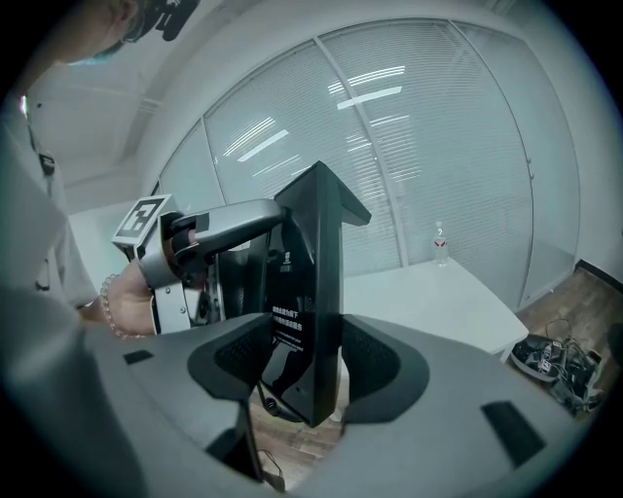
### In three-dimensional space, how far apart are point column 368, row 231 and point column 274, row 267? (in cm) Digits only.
78.0

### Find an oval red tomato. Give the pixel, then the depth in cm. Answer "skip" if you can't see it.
skip

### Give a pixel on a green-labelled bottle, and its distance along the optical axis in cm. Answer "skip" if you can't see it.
skip

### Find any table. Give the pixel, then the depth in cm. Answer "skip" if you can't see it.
column 438, row 302, 45.8 centimetres

